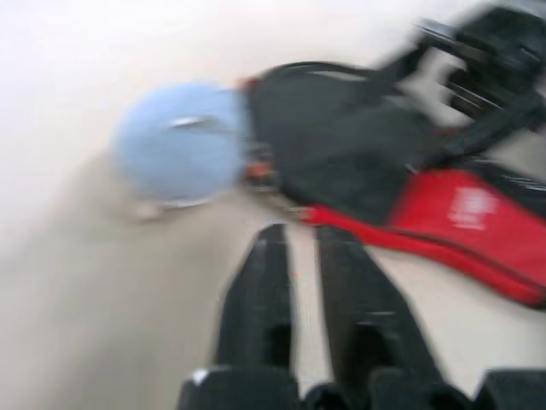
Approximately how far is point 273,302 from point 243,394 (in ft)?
0.062

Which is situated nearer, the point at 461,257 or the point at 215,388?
the point at 215,388

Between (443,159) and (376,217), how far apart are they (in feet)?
0.202

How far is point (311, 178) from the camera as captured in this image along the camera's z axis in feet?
0.668

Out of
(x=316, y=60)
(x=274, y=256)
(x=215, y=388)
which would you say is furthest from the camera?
(x=316, y=60)

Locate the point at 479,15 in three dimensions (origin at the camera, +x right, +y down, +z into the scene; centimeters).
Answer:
(13.8, -12.7, 21.8)

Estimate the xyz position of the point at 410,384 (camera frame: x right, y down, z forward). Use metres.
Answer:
(0.023, 0.029, 0.054)

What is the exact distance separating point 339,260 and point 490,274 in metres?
0.171

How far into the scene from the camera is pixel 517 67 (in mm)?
198

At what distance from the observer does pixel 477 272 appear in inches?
7.92

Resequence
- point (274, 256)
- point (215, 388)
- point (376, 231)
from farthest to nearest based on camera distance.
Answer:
point (376, 231), point (274, 256), point (215, 388)

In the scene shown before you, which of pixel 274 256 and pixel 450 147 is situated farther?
pixel 450 147

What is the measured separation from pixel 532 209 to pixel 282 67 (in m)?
0.205

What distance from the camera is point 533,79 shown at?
20.0 cm

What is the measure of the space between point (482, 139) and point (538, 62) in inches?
2.08

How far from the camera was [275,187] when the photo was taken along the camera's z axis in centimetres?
20.2

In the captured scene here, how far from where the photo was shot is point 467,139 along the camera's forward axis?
0.669ft

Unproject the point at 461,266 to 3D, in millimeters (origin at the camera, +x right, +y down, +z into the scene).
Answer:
(117, 37, 204)

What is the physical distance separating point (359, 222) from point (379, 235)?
15mm

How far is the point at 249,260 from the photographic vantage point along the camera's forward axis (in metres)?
0.077

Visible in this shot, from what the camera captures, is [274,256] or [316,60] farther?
[316,60]

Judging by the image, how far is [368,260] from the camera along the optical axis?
0.078 metres

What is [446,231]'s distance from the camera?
0.204m
